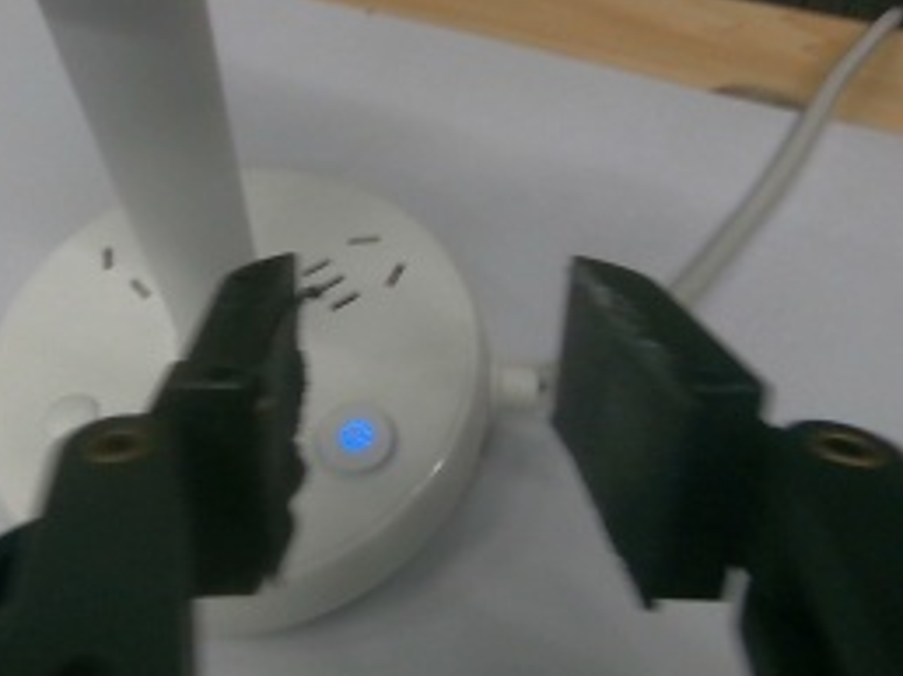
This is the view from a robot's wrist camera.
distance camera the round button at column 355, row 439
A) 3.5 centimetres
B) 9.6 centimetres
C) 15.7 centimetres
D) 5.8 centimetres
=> C
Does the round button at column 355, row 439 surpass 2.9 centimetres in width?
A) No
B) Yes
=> A
